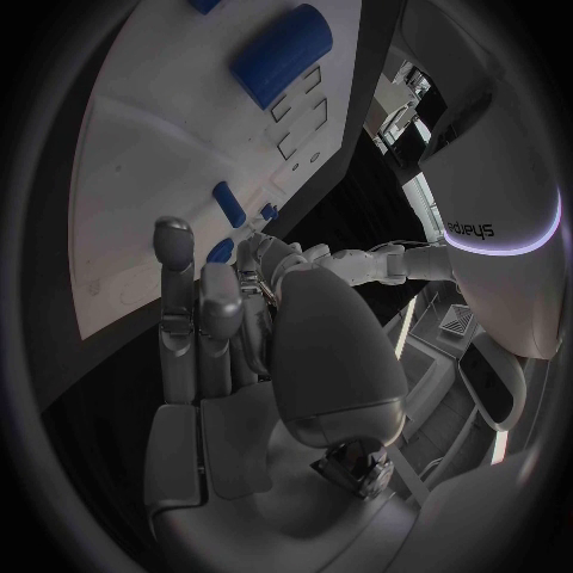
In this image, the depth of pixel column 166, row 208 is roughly 10.2 centimetres.
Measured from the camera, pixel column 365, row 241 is 122.6 centimetres away.
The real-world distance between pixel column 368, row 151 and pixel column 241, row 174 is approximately 150.4 centimetres.
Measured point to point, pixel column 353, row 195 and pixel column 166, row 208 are 140.3 centimetres apart.
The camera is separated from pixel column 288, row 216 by 51.8 centimetres.
